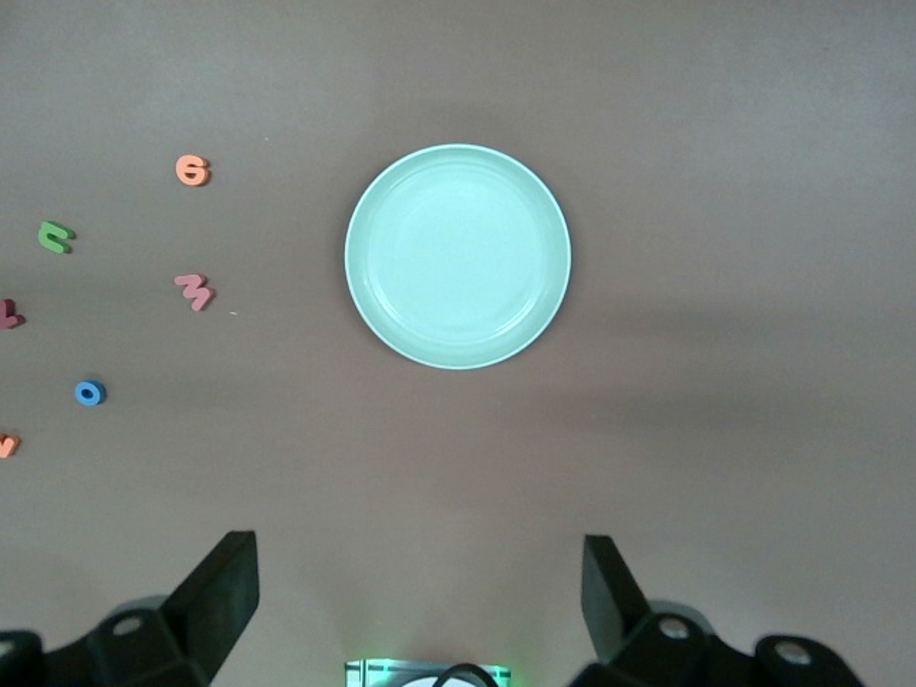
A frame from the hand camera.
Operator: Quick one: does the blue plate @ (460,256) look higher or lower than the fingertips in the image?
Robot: higher
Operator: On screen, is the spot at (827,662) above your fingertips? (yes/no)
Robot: no
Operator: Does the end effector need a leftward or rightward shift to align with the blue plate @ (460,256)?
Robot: right
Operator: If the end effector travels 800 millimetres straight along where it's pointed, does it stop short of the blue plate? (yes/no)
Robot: no
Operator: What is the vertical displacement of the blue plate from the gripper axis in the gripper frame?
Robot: 100 millimetres up
